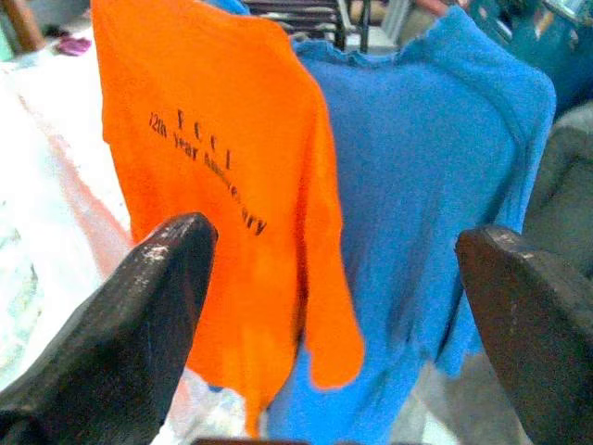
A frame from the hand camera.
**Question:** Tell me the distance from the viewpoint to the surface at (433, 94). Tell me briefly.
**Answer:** The surface at (433, 94) sits 9.4 in from the camera.

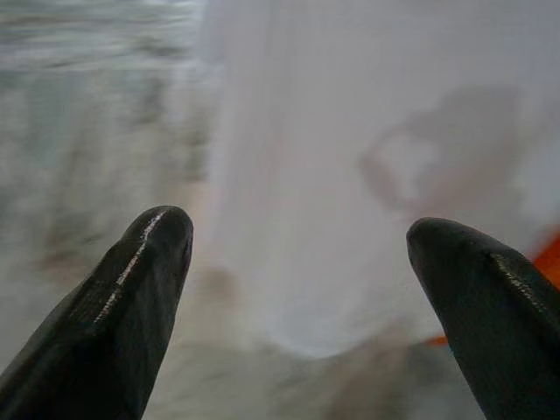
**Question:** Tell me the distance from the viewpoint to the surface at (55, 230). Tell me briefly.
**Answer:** The surface at (55, 230) sits 32.9 in from the camera.

